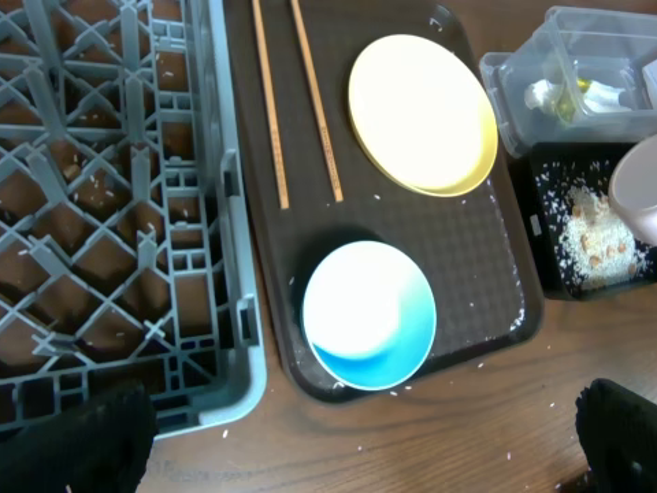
### Before I pick it up, is the yellow plate at (422,114) wider than 0.08 meters? Reply YES or NO.
YES

### Please determine how far apart the yellow plate at (422,114) and the grey rack at (85,301) are. I need it in meters. Leave out the unit.
0.366

